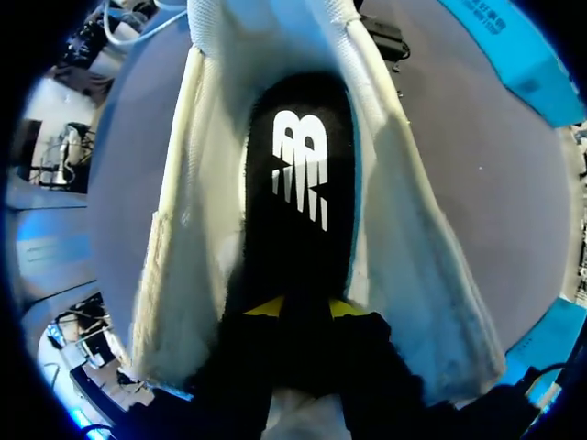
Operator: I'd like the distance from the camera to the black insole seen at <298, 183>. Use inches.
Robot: 3.5 inches from the camera.
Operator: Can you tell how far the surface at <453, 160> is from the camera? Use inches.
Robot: I'd estimate 4.7 inches.
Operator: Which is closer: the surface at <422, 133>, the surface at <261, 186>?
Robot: That would be the surface at <261, 186>.
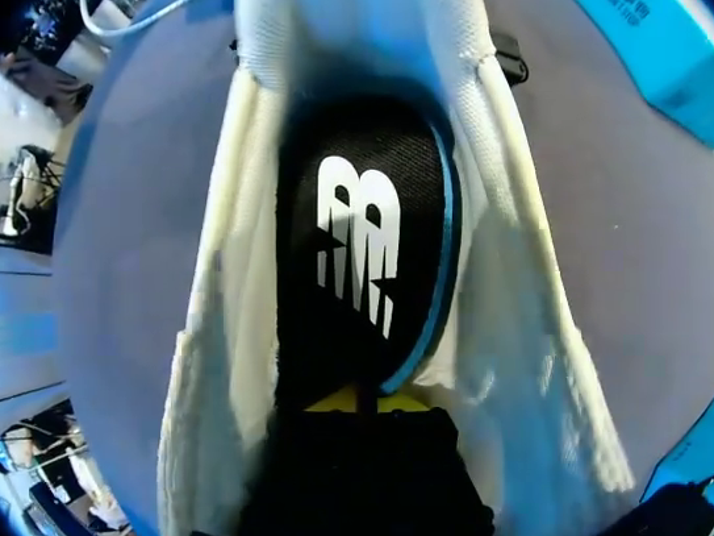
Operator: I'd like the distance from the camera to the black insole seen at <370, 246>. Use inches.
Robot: 3.8 inches from the camera.
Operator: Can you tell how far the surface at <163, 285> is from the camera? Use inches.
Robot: I'd estimate 5.6 inches.
